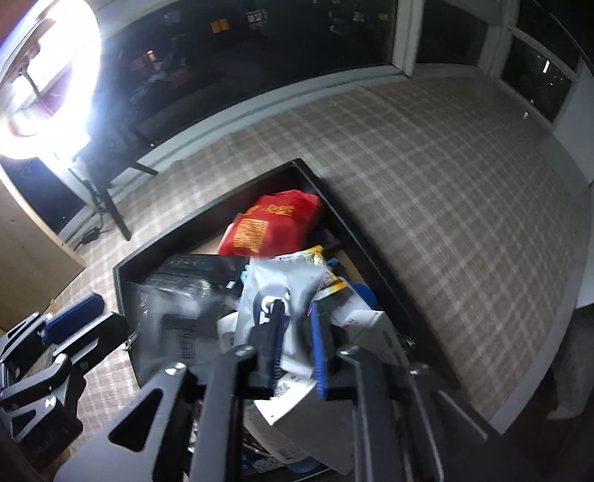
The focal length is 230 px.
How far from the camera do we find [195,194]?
34.2 cm

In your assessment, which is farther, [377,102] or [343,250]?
[377,102]

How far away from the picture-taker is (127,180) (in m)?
0.373

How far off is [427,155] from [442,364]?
1.099 feet

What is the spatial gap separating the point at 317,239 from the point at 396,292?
11.2 centimetres

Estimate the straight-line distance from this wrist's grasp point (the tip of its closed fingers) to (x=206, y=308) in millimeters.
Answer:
114

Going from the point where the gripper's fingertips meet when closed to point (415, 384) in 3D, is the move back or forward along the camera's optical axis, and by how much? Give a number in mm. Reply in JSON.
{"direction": "back", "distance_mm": 71}

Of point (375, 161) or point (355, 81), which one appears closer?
point (375, 161)

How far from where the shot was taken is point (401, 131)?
1.189 feet

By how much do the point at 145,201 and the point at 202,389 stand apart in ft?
1.345

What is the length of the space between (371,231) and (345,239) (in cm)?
5.5

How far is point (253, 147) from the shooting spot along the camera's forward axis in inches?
14.66

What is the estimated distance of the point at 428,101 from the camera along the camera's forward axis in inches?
16.18

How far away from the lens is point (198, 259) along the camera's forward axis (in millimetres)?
249

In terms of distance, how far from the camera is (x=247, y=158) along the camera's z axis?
0.362 metres

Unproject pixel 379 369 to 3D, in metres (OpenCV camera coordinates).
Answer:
(0.027, 0.041, 0.065)

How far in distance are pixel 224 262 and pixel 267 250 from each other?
0.050 m

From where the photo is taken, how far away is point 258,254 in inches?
9.06

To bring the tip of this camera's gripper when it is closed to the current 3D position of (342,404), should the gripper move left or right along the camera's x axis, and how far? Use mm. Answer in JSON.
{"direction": "right", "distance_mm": 30}

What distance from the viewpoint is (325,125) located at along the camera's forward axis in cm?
38.0

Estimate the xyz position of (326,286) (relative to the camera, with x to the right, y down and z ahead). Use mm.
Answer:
(27, 36, 211)

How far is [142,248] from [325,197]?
25.2cm

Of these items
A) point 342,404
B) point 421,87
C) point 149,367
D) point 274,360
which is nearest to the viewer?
point 274,360

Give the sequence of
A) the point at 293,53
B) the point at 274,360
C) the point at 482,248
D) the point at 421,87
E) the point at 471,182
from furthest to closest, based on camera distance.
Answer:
1. the point at 421,87
2. the point at 293,53
3. the point at 471,182
4. the point at 482,248
5. the point at 274,360

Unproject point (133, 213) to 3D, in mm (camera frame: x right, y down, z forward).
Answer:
(-311, -65, 346)

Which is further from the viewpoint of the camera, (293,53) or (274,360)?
(293,53)

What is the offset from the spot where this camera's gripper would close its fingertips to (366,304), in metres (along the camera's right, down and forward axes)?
(0.066, 0.019, 0.080)
